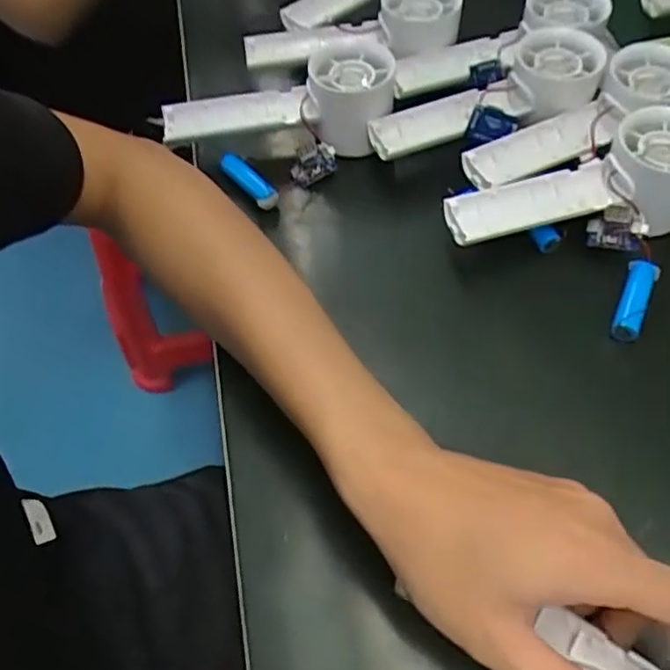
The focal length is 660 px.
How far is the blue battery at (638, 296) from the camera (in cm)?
37.4
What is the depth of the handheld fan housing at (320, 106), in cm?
46.2
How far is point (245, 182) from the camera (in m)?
0.433
